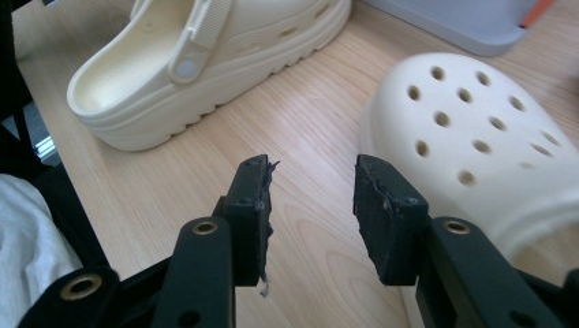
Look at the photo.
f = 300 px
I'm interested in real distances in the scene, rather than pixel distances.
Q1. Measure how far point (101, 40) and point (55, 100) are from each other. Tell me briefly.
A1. Approximately 8.8 cm.

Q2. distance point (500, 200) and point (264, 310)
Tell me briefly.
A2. About 14.5 cm.

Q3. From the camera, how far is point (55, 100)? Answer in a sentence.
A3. It's 31.2 cm away.

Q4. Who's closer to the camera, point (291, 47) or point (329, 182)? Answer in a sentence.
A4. Point (329, 182) is closest.

